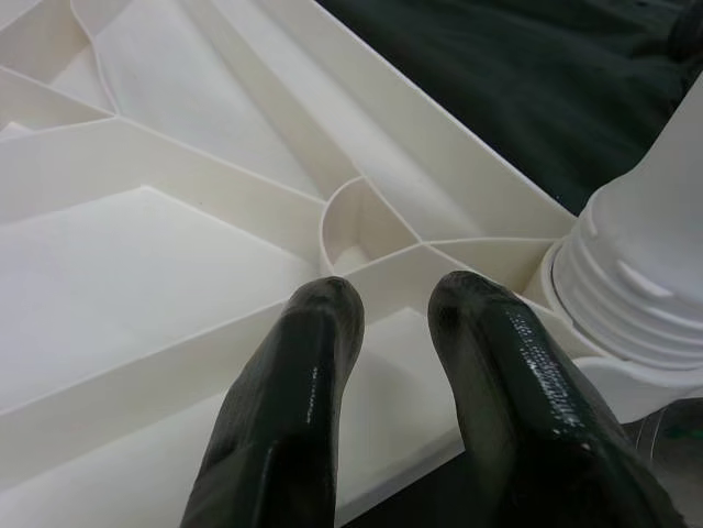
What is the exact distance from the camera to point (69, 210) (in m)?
0.168

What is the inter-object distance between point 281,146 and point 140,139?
0.065 m

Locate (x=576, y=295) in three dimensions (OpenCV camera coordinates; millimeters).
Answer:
(56, 8, 113)

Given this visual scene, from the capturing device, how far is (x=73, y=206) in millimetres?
168

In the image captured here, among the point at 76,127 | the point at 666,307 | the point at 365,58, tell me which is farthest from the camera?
the point at 365,58

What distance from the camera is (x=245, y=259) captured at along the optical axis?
0.161m

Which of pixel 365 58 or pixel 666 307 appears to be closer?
pixel 666 307

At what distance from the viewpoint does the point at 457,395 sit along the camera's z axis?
82 millimetres

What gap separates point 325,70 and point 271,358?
220 millimetres

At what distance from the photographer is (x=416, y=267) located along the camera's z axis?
13.9 centimetres

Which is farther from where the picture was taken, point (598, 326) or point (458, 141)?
point (458, 141)

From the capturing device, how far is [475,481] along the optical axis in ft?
0.239

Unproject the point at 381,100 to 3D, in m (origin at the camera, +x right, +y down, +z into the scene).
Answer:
(0.013, -0.081, 0.223)

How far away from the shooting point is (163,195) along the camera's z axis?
17.7cm

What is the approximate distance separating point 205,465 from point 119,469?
0.224 feet

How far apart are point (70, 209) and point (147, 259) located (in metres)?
0.041

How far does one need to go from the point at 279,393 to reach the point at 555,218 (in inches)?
5.10

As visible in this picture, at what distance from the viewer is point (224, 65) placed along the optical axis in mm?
251

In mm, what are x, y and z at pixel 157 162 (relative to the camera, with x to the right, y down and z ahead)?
(-76, -38, 170)

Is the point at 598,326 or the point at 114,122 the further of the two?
the point at 114,122

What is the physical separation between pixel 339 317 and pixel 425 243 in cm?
6.5

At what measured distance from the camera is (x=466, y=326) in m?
0.077

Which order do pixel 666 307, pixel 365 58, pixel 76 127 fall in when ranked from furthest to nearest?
pixel 365 58 → pixel 76 127 → pixel 666 307
